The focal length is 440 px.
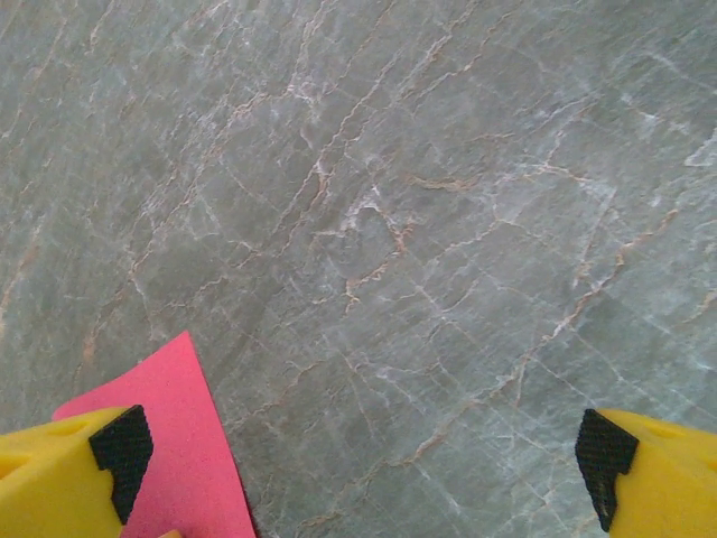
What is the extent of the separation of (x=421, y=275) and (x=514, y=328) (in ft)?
0.13

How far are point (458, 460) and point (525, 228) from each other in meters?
0.09

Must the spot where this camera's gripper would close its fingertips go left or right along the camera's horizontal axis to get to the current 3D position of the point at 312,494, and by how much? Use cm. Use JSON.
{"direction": "left", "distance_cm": 2.3}

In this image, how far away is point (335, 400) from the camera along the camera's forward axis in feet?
0.62

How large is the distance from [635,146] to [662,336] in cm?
6.3

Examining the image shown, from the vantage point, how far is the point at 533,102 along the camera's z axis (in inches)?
6.29

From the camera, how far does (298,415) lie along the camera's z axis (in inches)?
7.83

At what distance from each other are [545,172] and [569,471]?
0.341 ft

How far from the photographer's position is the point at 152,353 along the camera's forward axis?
246 mm

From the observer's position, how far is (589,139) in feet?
0.49

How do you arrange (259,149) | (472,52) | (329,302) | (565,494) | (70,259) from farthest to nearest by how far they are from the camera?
(70,259) > (259,149) > (329,302) > (472,52) > (565,494)

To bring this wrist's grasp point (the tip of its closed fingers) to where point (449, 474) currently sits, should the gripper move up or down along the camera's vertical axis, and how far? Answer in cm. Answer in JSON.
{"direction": "down", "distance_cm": 4.4}

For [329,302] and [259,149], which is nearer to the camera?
[329,302]

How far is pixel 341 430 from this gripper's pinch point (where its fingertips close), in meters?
0.10

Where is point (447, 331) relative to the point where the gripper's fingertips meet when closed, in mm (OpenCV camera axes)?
(32, -10, 76)

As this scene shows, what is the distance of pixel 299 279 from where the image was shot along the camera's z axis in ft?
0.67

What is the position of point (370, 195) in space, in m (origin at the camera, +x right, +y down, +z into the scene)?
(0.003, -0.030, 0.189)

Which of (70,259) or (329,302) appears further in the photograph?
(70,259)

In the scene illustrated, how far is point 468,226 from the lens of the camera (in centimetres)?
16.8

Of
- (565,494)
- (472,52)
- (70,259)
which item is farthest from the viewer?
(70,259)

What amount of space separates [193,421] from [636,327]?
20.8 centimetres

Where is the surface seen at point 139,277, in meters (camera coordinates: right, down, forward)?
(-0.131, 0.007, 0.256)

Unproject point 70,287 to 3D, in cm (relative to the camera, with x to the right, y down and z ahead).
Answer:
(-19.5, 1.5, 28.8)

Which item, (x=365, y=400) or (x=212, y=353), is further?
(x=212, y=353)

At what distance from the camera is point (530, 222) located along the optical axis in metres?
0.16

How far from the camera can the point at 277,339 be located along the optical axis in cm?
20.7

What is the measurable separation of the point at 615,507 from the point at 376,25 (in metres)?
0.19
